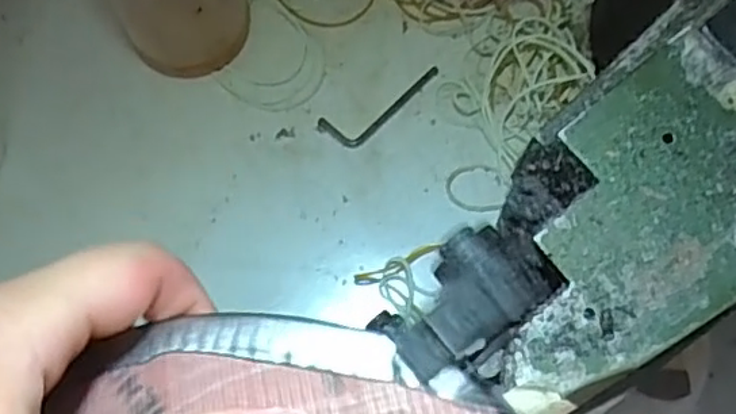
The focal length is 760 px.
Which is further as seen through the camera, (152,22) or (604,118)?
(152,22)

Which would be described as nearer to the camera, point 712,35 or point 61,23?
point 712,35

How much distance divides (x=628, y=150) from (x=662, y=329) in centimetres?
4.9

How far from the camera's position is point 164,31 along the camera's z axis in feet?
1.336

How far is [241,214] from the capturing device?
395 mm

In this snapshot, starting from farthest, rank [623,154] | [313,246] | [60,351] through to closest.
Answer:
[313,246] > [623,154] > [60,351]

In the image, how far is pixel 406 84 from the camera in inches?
16.14

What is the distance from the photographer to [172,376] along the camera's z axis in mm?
194

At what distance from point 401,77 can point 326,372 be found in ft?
0.815

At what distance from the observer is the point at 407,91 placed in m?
0.408

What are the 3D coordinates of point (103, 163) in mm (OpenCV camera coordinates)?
(-139, -23, 403)

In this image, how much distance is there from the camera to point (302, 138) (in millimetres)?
403

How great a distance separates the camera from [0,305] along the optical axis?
0.529 feet

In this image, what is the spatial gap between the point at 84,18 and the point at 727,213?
0.344 meters

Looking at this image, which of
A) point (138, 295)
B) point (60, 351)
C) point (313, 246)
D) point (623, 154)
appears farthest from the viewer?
point (313, 246)

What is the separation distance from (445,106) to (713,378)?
0.189 meters

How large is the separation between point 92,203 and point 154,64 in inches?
3.20

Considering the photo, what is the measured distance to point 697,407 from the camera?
14.28 inches

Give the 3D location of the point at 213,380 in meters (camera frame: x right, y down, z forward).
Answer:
(-0.039, 0.043, 0.191)

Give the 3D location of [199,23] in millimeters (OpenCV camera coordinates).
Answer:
(-89, -97, 405)

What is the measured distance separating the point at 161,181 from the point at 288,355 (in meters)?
0.230

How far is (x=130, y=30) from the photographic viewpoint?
409 mm

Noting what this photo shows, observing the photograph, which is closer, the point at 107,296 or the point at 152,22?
the point at 107,296
